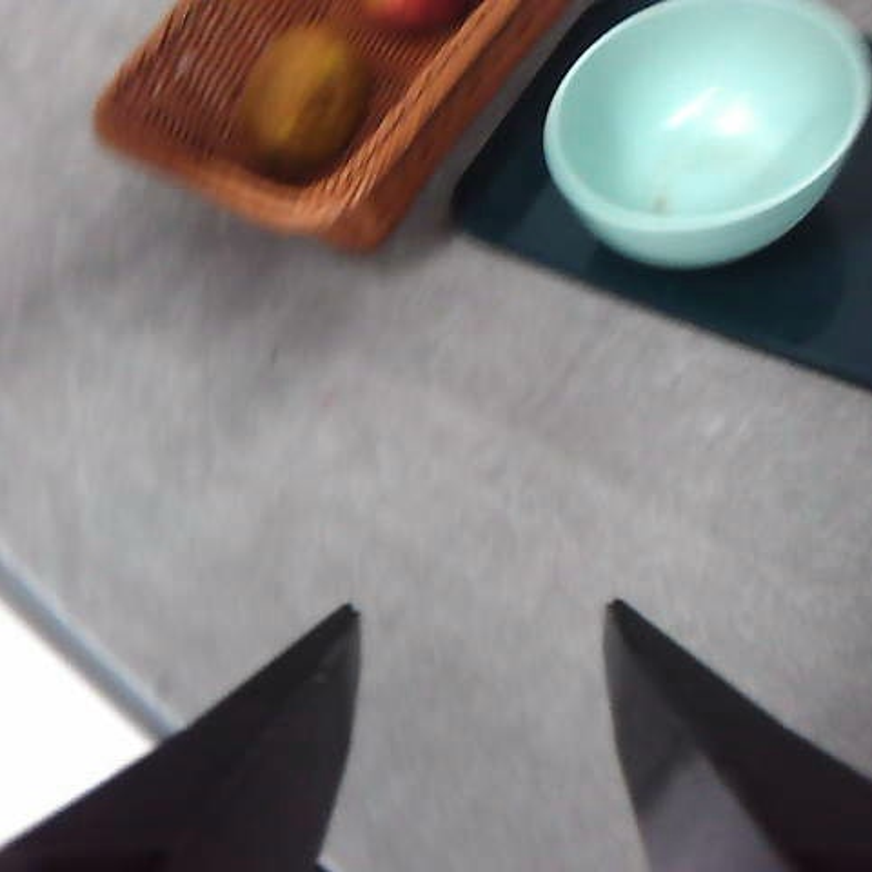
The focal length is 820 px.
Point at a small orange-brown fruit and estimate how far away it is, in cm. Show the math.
Position in the image: (302, 95)
Edges: (255, 161), (350, 42)
Size in pixels = √((350 − 255)² + (161 − 42)²) = 152 px
Real size ≈ 8.0 cm
Depth = focal length × real size / size in pixels = 820 × 8.0 / 152 = 43.2 cm
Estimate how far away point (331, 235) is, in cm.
40.4
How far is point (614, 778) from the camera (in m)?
0.281
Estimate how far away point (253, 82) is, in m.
0.425
